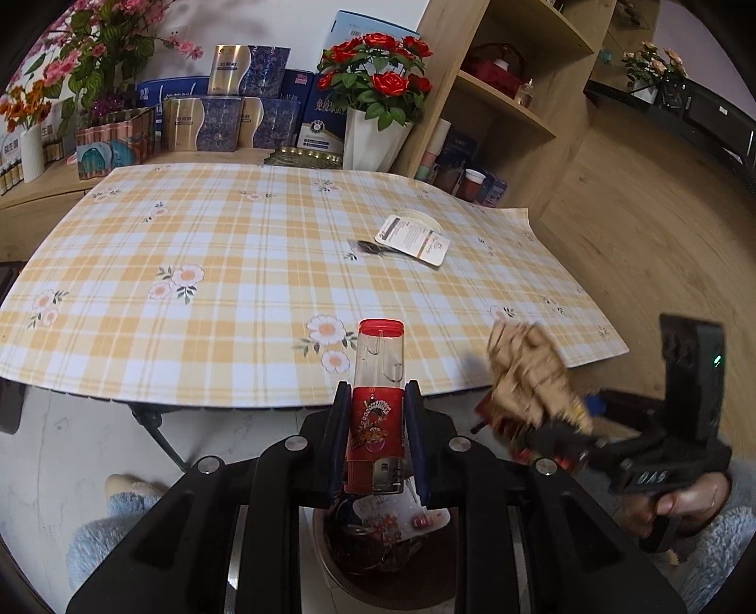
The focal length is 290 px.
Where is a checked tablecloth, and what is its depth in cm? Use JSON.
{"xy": [212, 264], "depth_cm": 29.8}
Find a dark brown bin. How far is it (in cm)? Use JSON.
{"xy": [326, 562], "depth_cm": 23.9}
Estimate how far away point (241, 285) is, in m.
0.29
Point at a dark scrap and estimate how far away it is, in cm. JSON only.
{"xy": [373, 248], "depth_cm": 41.7}
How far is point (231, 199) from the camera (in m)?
0.41
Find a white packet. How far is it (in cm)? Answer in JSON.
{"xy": [412, 238], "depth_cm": 43.8}
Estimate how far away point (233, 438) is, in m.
0.60
